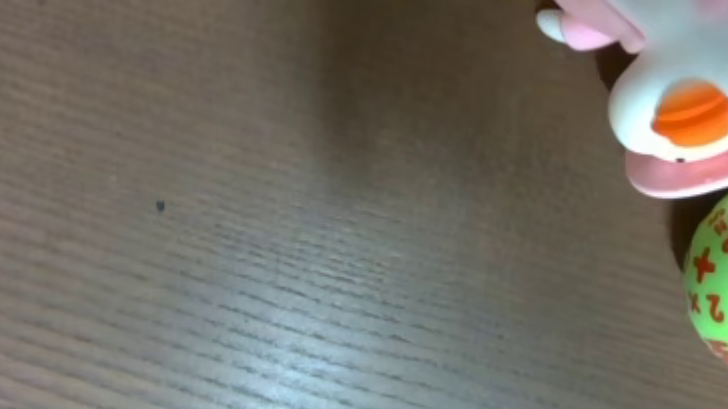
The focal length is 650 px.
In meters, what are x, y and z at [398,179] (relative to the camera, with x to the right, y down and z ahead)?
(0.012, -0.008, 0.213)

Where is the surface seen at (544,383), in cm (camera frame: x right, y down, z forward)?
(6.3, 6.3, 21.8)

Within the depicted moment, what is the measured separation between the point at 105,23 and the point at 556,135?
0.471ft

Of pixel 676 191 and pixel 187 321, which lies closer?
pixel 676 191

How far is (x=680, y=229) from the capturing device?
20.8 centimetres

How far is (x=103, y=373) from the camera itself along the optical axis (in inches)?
8.98

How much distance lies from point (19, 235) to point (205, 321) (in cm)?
6.3

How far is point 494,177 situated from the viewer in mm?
211

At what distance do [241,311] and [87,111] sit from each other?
0.08 metres

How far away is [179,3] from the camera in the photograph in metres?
0.21

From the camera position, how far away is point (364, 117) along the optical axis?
212mm

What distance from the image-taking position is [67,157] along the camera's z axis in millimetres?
220

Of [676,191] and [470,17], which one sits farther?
[470,17]

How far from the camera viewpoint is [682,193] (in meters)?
0.17

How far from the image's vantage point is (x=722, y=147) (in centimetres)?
16.3

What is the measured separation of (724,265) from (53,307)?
20.7 centimetres

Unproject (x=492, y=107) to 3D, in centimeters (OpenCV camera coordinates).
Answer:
(4.2, -3.1, 20.8)

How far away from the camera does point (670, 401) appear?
216 mm

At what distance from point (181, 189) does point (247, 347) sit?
5.6 cm

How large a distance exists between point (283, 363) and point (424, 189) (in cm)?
7.5

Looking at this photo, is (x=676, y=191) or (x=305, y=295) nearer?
(x=676, y=191)
